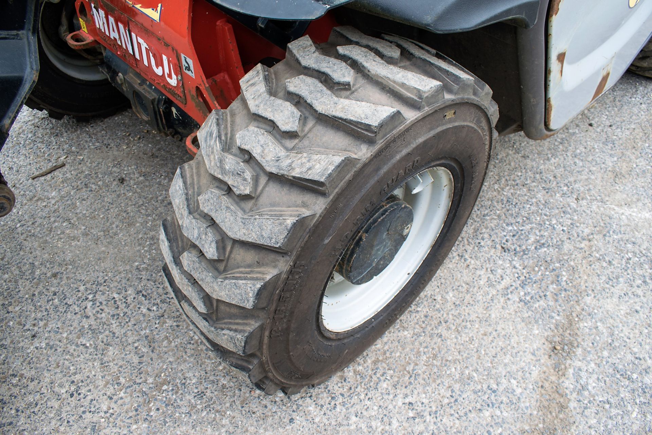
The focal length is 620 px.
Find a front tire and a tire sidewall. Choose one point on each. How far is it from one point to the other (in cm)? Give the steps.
Front tire: at (317, 197), depth: about 111.0 cm
Tire sidewall: at (339, 225), depth: about 116.3 cm
Offset across the image: about 6.6 cm
Depth offset = 116.3 - 111.0 = 5.3 cm
Straight-line distance = sqrt(offset across the image^2 + depth offset^2) = sqrt(6.6^2 + 5.3^2) = 8.5 cm
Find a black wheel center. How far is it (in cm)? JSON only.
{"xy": [376, 242], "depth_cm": 136.4}
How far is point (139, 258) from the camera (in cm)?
182.3
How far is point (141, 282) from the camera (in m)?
1.761
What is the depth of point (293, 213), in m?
1.100
